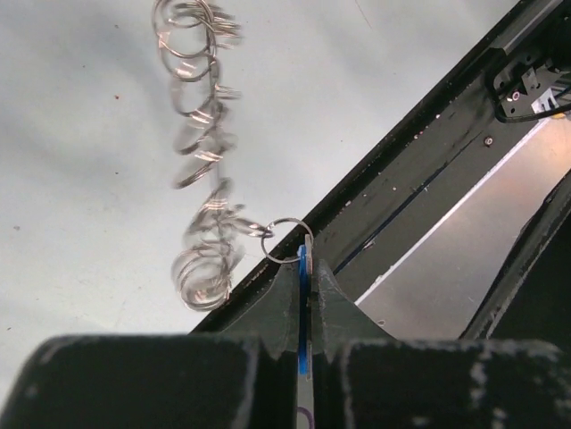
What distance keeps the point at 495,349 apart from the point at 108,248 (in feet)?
1.223

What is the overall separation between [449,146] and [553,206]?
13.39 inches

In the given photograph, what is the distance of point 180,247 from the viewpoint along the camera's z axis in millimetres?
382

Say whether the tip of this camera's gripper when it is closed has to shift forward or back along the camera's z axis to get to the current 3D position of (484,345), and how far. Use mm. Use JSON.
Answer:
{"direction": "back", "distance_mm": 116}

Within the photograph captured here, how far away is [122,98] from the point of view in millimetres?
308

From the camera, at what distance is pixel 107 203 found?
341 mm

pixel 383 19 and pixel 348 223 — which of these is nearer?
pixel 383 19

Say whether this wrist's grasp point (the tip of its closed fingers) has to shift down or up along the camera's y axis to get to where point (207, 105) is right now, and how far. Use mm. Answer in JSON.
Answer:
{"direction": "up", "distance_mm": 112}

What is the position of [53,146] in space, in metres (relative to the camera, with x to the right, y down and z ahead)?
(-0.179, -0.053, 0.308)

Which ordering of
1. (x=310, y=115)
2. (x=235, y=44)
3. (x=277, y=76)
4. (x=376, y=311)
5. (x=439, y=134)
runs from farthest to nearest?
(x=376, y=311), (x=439, y=134), (x=310, y=115), (x=277, y=76), (x=235, y=44)

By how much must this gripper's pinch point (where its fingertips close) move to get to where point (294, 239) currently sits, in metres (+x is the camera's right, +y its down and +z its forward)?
(0.002, 0.009, 0.274)

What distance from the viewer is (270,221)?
0.402 m

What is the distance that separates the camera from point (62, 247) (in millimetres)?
345

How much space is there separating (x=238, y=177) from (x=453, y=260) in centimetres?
33.1

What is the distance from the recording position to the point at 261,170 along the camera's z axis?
372 millimetres

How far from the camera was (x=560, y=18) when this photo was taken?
1.254 feet

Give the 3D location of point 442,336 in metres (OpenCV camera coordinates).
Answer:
(0.249, 0.194, 0.594)

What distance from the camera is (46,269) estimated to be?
35.0 cm

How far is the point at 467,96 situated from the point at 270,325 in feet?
1.344

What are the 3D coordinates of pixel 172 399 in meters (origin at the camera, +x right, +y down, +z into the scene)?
(-0.009, 0.015, 0.032)

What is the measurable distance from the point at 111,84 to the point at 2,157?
3.83 inches

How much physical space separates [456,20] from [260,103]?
21.3cm

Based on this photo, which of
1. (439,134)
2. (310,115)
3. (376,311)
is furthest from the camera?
(376,311)

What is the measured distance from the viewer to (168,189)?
0.352 metres

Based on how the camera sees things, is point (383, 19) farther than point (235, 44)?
Yes

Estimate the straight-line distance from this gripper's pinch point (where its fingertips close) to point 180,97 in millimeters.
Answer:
227

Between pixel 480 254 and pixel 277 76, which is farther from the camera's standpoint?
pixel 480 254
